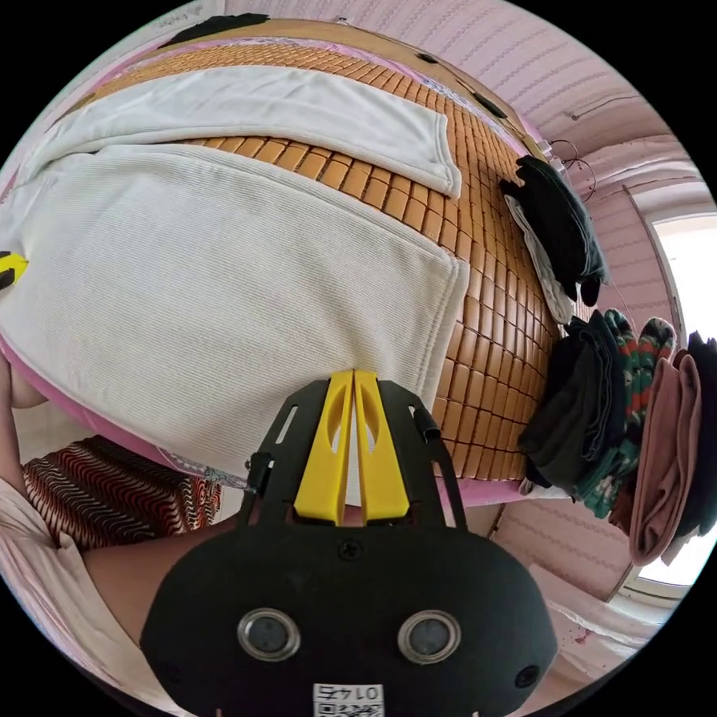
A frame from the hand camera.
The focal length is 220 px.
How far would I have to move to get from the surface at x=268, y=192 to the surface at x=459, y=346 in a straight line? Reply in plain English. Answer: I get 23.4 centimeters.
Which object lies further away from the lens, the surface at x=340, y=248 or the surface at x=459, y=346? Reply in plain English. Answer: The surface at x=459, y=346.
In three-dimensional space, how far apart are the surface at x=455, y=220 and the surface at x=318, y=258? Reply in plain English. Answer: It comes to 19.3 centimeters.
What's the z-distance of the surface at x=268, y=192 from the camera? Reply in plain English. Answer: The depth is 15.3 centimeters.
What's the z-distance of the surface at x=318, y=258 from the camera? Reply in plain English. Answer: It's about 16.6 centimeters away.
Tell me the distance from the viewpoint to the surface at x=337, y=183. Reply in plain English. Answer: About 18.8 centimeters.
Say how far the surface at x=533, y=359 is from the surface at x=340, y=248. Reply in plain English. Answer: approx 30.0 centimeters
